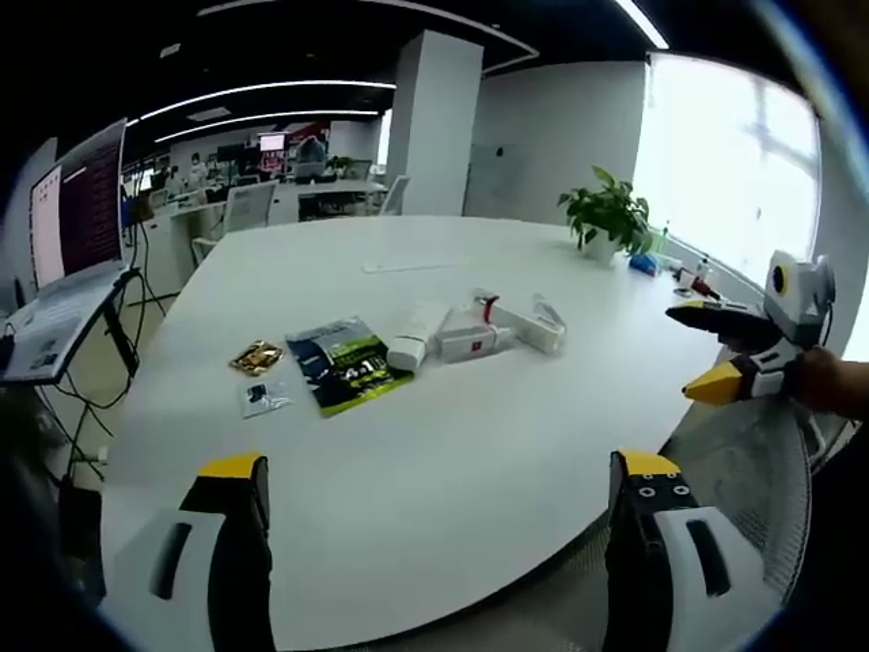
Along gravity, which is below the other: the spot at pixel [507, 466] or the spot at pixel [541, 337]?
Of the spot at pixel [507, 466] and the spot at pixel [541, 337], the spot at pixel [507, 466] is lower.
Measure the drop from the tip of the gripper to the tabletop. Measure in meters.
To bring its tips level with the tabletop, the hand must descend 0.127 metres.
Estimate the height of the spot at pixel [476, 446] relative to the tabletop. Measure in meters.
The spot at pixel [476, 446] is 0.000 metres above the tabletop.
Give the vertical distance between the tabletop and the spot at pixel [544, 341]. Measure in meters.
The spot at pixel [544, 341] is 0.020 metres above the tabletop.
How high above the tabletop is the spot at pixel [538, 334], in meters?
The spot at pixel [538, 334] is 0.026 metres above the tabletop.
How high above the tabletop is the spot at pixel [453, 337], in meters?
Measured up from the tabletop, the spot at pixel [453, 337] is at 0.026 metres.
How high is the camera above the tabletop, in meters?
The lens's height over the tabletop is 0.236 metres.
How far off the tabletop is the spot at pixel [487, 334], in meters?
The spot at pixel [487, 334] is 0.028 metres above the tabletop.
